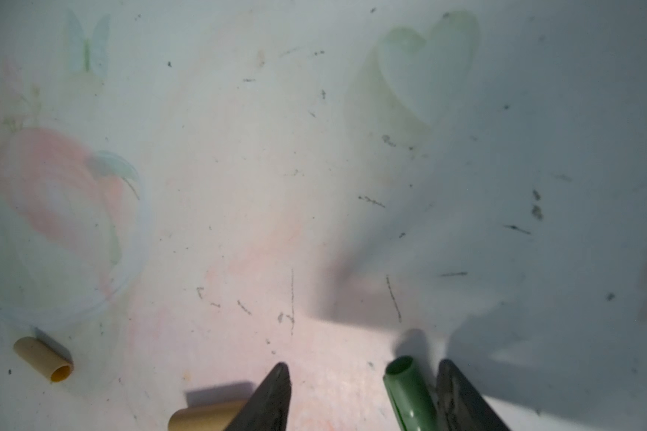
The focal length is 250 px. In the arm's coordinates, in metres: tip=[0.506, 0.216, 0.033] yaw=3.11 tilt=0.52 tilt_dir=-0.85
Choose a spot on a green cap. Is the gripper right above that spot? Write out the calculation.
Green cap: pixel (408, 399)
Spot straight below the gripper: (369, 354)
Error right in the image ≈ 0.018 m
Error up in the image ≈ -0.010 m
Image right, in the arm's axes = (cos(yaw), sin(yaw)) = (cos(3.11), sin(3.11)) = (-1.000, 0.032)
Image up, in the arm's axes = (-sin(yaw), cos(yaw)) = (-0.032, -1.000)
Move = error right × image right + error up × image up = 0.018 × (-1.000, 0.032) + (-0.010) × (-0.032, -1.000) = (-0.018, 0.011) m
Target = tip + move = (0.506, 0.216) + (-0.018, 0.011) = (0.488, 0.227) m
Distance to move = √((-0.018)² + 0.011²) = 0.021 m
Lined up (within 0.02 m)? 0.021 ≥ 0.02, so no
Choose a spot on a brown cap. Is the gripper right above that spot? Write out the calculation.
Brown cap: pixel (205, 422)
Spot straight below the gripper: (369, 354)
Error right in the image ≈ -0.090 m
Error up in the image ≈ -0.049 m
Image right, in the arm's axes = (cos(yaw), sin(yaw)) = (cos(3.11), sin(3.11)) = (-1.000, 0.032)
Image up, in the arm's axes = (-sin(yaw), cos(yaw)) = (-0.032, -1.000)
Move = error right × image right + error up × image up = -0.090 × (-1.000, 0.032) + (-0.049) × (-0.032, -1.000) = (0.092, 0.046) m
Target = tip + move = (0.506, 0.216) + (0.092, 0.046) = (0.598, 0.262) m
Distance to move = √(0.092² + 0.046²) = 0.103 m
Lined up (within 0.02 m)? 0.103 ≥ 0.02, so no
